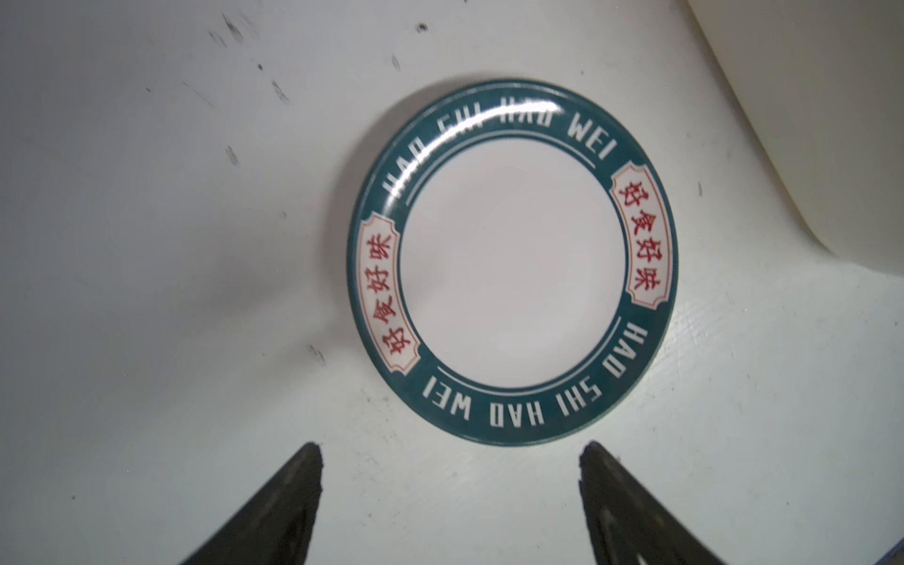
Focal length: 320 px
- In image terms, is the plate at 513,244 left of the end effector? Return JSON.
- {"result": false}
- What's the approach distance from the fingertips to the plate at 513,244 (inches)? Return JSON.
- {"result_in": 4.4}
